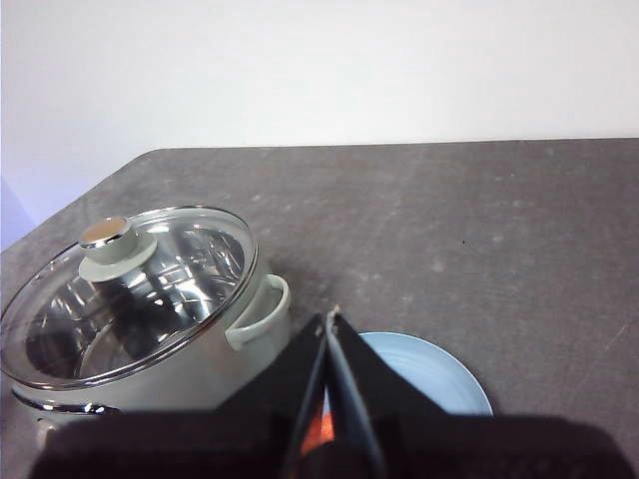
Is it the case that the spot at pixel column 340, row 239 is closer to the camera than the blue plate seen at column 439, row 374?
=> No.
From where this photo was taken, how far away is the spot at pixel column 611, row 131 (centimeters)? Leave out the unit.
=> 70.6
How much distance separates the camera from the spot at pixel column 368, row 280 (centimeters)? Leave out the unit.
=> 55.3
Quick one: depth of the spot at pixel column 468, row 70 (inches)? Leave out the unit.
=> 28.7
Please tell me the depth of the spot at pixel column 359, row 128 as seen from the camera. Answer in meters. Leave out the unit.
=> 0.861
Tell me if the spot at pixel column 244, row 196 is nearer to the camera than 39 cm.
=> No.
